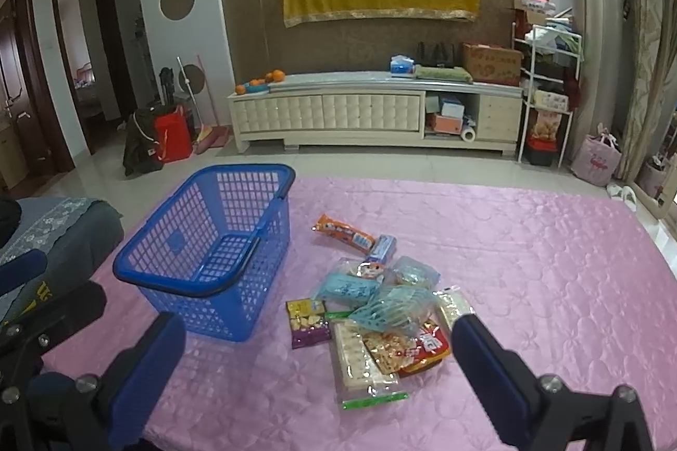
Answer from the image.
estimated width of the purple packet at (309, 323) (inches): 1.8
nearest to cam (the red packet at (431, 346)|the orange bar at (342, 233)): red packet
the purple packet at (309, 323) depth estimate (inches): 14.5
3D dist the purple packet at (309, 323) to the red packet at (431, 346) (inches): 5.7
